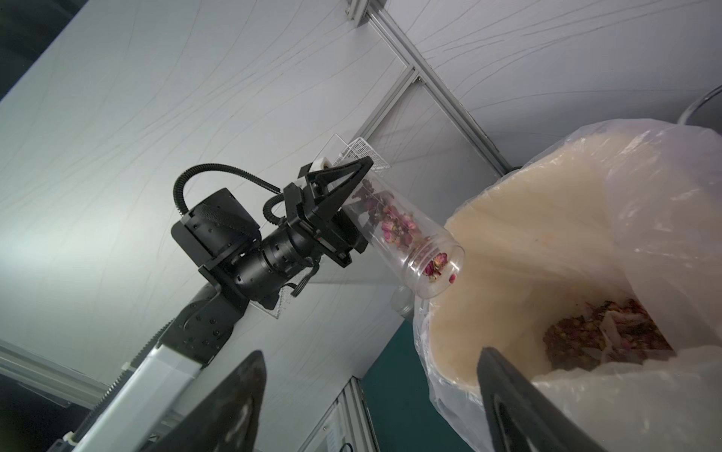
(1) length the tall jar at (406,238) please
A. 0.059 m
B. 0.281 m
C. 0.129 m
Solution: C. 0.129 m
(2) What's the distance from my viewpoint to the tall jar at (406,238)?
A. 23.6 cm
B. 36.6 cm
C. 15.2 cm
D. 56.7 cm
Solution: A. 23.6 cm
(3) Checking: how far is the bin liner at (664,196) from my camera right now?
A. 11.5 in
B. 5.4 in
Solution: B. 5.4 in
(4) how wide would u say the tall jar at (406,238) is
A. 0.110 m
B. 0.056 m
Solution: B. 0.056 m
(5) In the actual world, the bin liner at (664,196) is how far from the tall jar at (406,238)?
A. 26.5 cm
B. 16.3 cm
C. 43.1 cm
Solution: B. 16.3 cm
